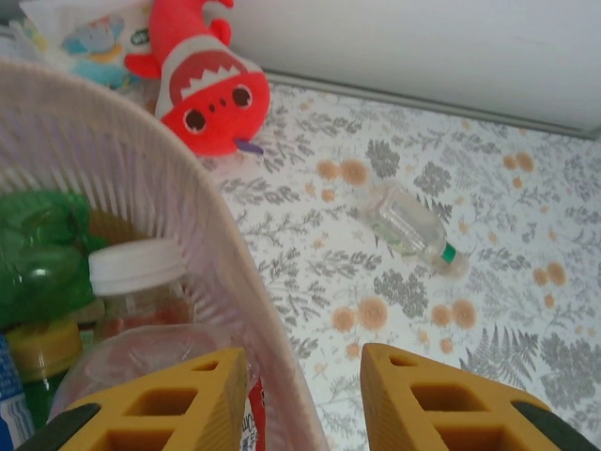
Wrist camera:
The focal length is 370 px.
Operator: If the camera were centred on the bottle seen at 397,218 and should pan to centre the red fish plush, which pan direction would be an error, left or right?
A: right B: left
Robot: A: right
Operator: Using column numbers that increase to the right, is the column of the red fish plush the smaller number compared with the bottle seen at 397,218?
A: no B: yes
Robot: B: yes
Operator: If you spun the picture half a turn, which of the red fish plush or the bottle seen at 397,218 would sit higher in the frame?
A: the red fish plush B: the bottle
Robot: B: the bottle
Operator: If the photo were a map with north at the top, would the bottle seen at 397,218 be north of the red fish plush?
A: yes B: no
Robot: B: no
